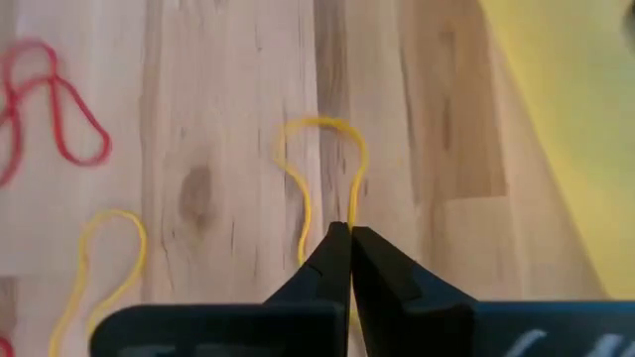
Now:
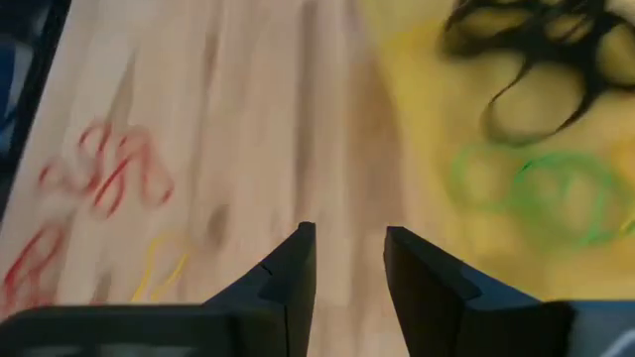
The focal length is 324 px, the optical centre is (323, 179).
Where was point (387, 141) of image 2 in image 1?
[462, 57]
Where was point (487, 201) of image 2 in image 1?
[620, 147]
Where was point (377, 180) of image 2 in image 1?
[451, 119]
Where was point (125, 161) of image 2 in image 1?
[19, 92]
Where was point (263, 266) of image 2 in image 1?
on the gripper
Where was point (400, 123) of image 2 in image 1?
[481, 29]
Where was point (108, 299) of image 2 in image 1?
[19, 322]
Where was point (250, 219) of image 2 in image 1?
[250, 184]
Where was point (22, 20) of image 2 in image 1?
out of view
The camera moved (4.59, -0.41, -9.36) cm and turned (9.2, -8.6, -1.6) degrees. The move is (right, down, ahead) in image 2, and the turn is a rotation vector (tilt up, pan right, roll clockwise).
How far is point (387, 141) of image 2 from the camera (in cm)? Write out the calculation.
Match in image 1: (462, 57)
Lens distortion: small
With the camera's turn undone = (462, 57) rotated by (-9.2, 8.6, 1.6) degrees = (519, 111)
Shift in x = 519 - 387 = 132 px
Pixels from centre = 519 - 323 = 196 px
Depth = (focal length * move right - pixels from centre * move ahead) / shift = (324 * 4.59 - 196 * (-9.36)) / 132 = (1487.16 - (-1834.56)) / 132 = 3321.72 / 132 = 25.2 cm
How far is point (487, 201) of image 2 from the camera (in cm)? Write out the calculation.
Match in image 1: (620, 147)
Lens distortion: small
With the camera's turn undone = (620, 147) rotated by (-9.2, 8.6, 1.6) degrees = (724, 209)
Shift in x = 724 - 487 = 237 px
Pixels from centre = 724 - 323 = 401 px
Depth = (focal length * move right - pixels from centre * move ahead) / shift = (324 * 4.59 - 401 * (-9.36)) / 237 = (1487.16 - (-3753.36)) / 237 = 5240.52 / 237 = 22.1 cm
